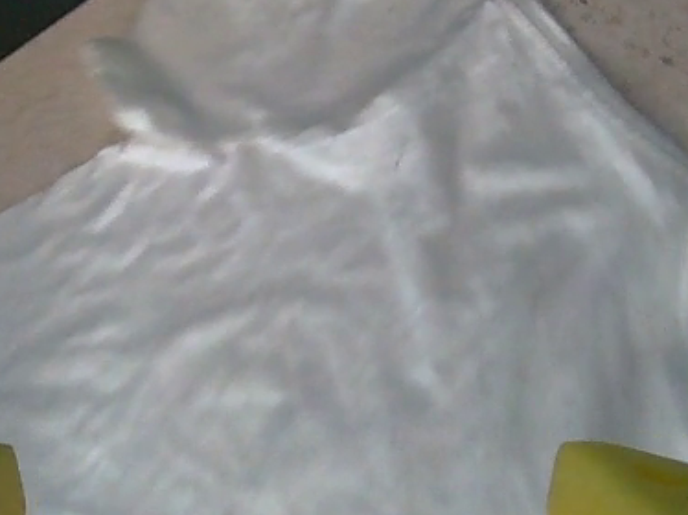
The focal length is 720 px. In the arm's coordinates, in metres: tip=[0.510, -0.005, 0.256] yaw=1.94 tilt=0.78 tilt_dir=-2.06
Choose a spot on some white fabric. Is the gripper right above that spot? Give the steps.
White fabric: at (289, 348)
Where the gripper would land: (604, 341)
Offset right in the image ≈ -0.154 m
Offset up in the image ≈ -0.009 m
Image right, in the arm's axes = (cos(yaw), sin(yaw)) = (cos(1.94), sin(1.94)) = (-0.361, 0.933)
Image up, in the arm's axes = (-sin(yaw), cos(yaw)) = (-0.933, -0.361)
Move = offset right × image right + offset up × image up = -0.154 × (-0.361, 0.933) + (-0.009) × (-0.933, -0.361) = (0.064, -0.140) m
New position = tip + move = (0.510, -0.005) + (0.064, -0.140) = (0.574, -0.145) m
Distance to move = √(0.064² + (-0.140)²) = 0.154 m
Lined up (within 0.02 m)? 0.154 ≥ 0.02, so no
